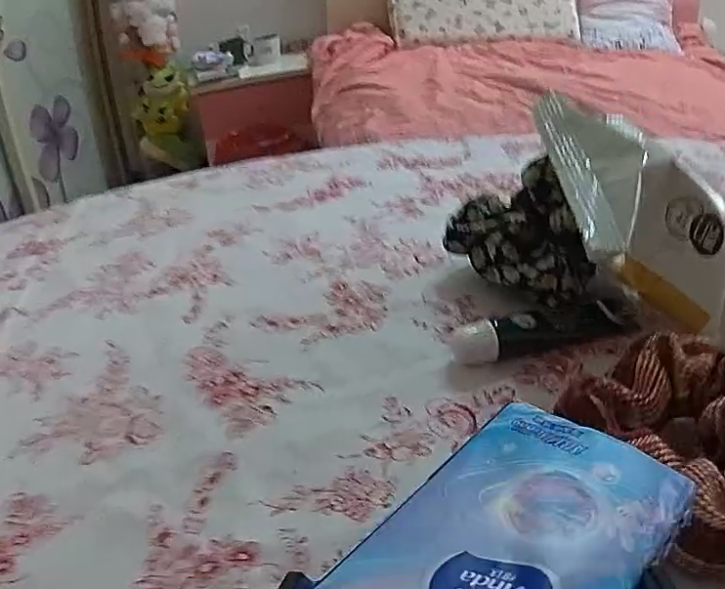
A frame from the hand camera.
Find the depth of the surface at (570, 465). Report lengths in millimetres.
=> That's 120 mm.
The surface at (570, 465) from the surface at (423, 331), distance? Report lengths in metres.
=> About 0.128 m.
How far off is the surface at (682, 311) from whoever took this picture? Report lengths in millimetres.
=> Approximately 212 mm.
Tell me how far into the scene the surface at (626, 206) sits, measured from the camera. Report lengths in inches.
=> The surface at (626, 206) sits about 7.3 in away.
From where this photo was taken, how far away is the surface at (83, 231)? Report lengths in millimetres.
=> Looks like 378 mm.
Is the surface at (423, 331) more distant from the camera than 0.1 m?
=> Yep.
